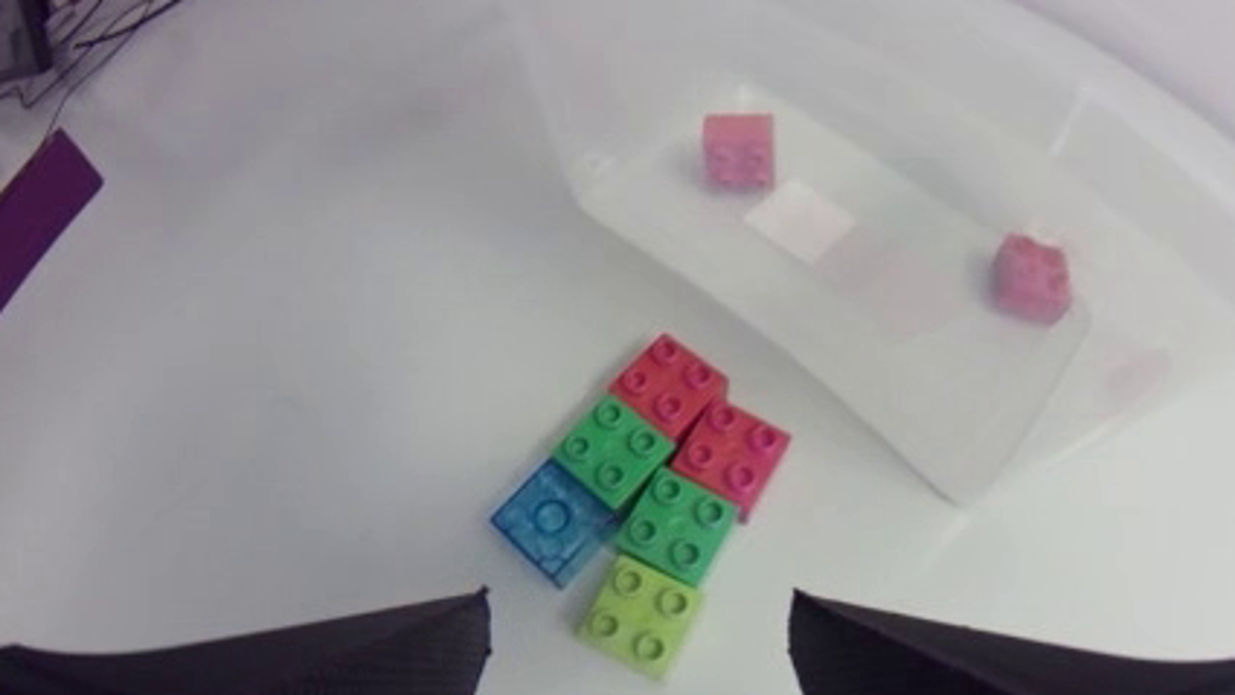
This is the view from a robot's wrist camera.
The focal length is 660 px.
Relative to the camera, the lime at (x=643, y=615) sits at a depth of 21 cm.
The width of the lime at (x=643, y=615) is 3 cm.
